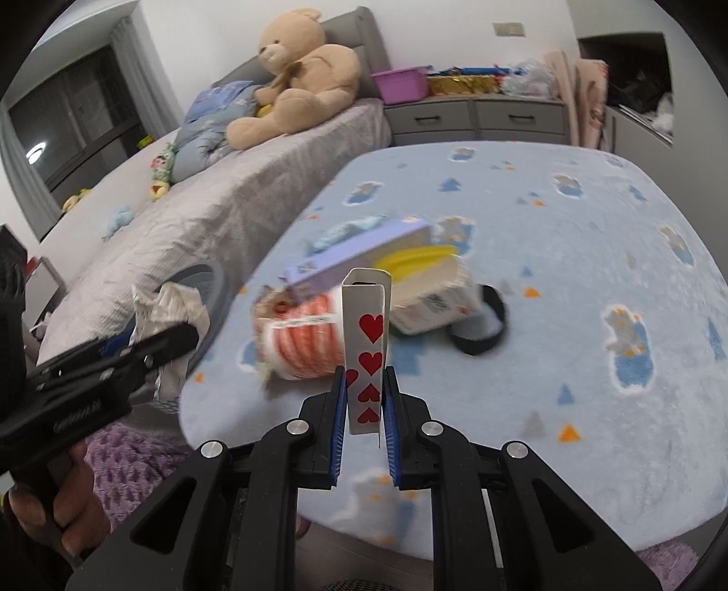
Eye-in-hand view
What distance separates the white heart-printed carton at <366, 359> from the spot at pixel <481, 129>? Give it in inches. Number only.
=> 55.6
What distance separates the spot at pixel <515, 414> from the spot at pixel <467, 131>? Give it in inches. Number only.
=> 54.4
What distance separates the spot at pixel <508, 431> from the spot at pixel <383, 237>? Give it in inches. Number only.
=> 7.9
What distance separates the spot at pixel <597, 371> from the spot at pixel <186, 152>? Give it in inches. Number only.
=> 73.9
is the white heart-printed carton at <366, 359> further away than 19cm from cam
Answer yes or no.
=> No.
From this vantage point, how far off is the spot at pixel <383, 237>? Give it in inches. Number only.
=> 10.4
